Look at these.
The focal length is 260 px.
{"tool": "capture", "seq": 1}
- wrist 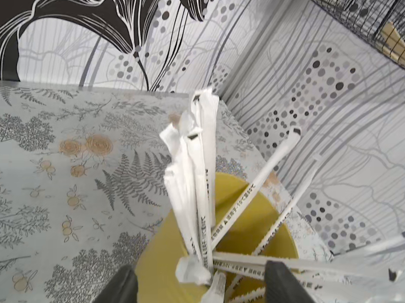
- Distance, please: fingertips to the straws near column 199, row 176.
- about 2.5 inches
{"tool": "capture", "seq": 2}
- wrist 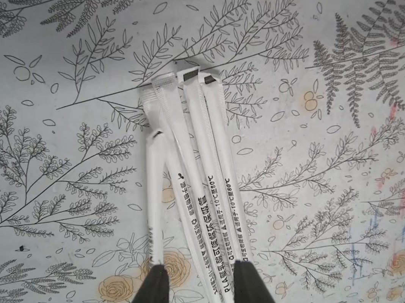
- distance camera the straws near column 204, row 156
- about 6.8 inches
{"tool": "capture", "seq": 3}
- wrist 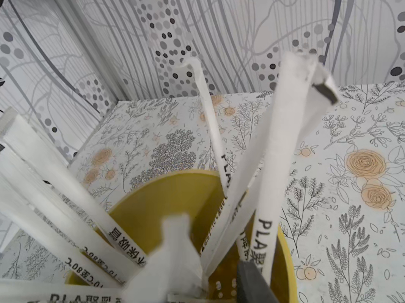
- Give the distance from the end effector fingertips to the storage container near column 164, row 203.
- about 2.9 inches
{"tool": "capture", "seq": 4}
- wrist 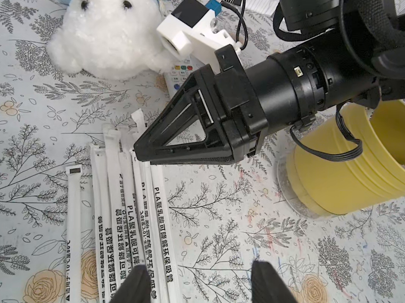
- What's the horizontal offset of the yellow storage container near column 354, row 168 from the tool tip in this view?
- right: 6.6 inches
